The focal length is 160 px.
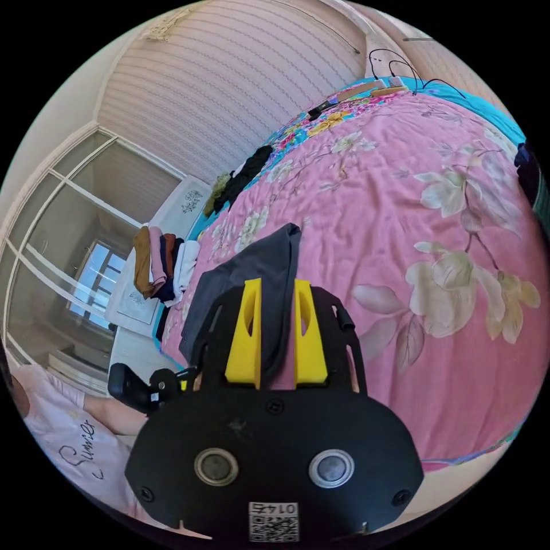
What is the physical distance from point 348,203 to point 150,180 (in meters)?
2.082

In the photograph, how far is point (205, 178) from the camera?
1.551 meters

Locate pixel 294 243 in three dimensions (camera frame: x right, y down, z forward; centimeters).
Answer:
(2.6, -5.4, 22.3)

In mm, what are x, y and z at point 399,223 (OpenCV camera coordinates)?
(130, -61, 134)

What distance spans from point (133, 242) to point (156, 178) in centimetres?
136.6

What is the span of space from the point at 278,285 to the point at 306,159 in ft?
1.172

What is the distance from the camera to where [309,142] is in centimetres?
41.6

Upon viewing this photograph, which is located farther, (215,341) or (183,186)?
(183,186)

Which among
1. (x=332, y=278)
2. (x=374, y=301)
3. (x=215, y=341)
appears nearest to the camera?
(x=215, y=341)

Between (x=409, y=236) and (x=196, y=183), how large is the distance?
204.7 cm

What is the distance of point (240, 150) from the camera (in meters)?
1.261

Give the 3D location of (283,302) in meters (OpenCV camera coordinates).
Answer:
(0.009, 0.026, 0.195)

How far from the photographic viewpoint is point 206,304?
396mm

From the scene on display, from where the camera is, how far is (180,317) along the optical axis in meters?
0.570

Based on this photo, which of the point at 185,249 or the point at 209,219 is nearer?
the point at 185,249

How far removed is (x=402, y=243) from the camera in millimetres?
126

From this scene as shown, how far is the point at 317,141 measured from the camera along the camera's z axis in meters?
0.371

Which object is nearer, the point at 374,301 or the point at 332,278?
the point at 374,301

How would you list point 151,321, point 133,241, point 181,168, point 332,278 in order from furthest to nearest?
point 181,168 → point 151,321 → point 133,241 → point 332,278

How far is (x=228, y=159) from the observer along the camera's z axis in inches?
53.14

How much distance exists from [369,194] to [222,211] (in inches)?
30.74

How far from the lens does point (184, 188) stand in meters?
1.405

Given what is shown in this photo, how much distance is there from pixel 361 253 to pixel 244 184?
2.529ft
